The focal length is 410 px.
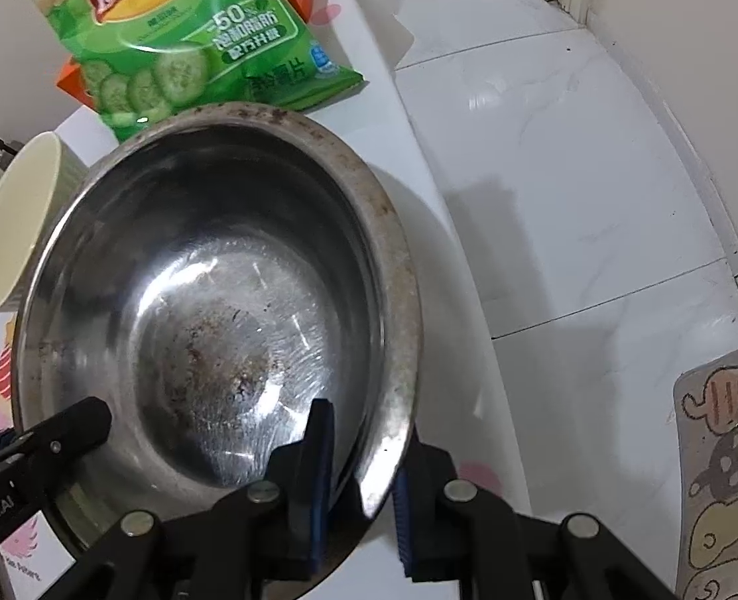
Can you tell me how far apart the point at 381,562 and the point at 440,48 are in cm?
123.9

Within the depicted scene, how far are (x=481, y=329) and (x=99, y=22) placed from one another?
22.8 cm

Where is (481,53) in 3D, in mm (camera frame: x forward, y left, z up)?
(985, -327, 710)

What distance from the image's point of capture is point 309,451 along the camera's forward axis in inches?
3.52

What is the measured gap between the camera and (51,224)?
0.460ft

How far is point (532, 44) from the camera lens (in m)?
0.959

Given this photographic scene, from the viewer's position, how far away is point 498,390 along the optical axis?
0.468 feet

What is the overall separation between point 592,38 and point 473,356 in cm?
130.8

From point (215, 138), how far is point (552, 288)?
0.796m

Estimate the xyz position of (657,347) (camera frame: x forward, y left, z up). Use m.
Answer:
(0.704, -0.615, -0.097)

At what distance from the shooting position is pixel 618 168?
2.685 feet

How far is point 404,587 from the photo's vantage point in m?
0.136

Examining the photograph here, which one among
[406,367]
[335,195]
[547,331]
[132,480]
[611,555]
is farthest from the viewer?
[547,331]

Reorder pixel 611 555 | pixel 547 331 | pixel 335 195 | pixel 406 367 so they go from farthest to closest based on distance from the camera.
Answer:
pixel 547 331 → pixel 335 195 → pixel 406 367 → pixel 611 555

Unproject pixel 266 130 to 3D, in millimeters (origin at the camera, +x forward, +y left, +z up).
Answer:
(122, 33, 56)

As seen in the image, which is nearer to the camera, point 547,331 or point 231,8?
point 231,8

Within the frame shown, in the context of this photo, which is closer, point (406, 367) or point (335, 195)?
point (406, 367)

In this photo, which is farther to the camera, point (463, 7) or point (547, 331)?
point (463, 7)

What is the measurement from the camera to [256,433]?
5.85 inches

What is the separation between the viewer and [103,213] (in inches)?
5.80

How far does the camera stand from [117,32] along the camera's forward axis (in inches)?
5.31

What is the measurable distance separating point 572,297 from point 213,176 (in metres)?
0.799

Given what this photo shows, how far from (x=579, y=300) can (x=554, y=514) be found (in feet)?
1.460
